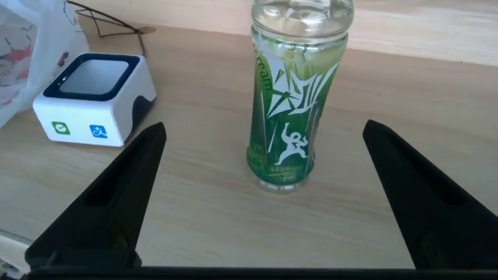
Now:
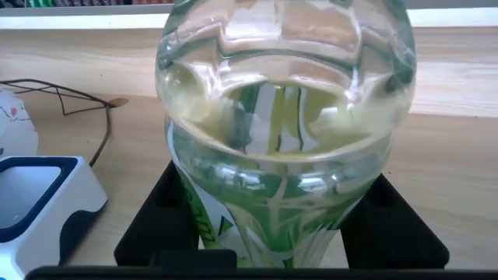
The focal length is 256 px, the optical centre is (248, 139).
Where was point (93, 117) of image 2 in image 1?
[127, 41]
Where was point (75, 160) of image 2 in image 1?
[138, 58]
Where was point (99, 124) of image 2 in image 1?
[134, 47]
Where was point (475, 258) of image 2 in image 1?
[422, 145]
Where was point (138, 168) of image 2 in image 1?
[174, 79]
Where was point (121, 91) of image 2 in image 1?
[148, 20]
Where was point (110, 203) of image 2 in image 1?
[157, 100]
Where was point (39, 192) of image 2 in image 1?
[115, 77]
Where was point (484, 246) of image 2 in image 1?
[431, 139]
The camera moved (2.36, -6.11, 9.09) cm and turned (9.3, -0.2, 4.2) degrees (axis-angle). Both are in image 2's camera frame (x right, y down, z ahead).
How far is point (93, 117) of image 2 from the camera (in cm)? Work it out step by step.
Same point in image 1: (127, 41)
Lens distortion: small
Without the rotation = (127, 41) rotated by (-9.3, 0.2, -4.2) degrees = (128, 95)
Parallax in x = 128 - 93 = 35 px
Pixels from centre = 128 - 248 = -120 px
Depth = (focal length · move right - pixels from centre · move ahead) / parallax = (256 · 2.36 - (-120) · 9.09) / 35 = (604.16 - (-1090.8)) / 35 = 1694.96 / 35 = 48.4 cm
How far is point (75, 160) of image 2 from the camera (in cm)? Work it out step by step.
Same point in image 1: (138, 58)
Lens distortion: small
Without the rotation = (138, 58) rotated by (-9.3, 0.2, -4.2) degrees = (139, 110)
Parallax in x = 139 - 75 = 64 px
Pixels from centre = 139 - 248 = -109 px
Depth = (focal length · move right - pixels from centre · move ahead) / parallax = (256 · 2.36 - (-109) · 9.09) / 64 = (604.16 - (-990.81)) / 64 = 1594.97 / 64 = 24.9 cm
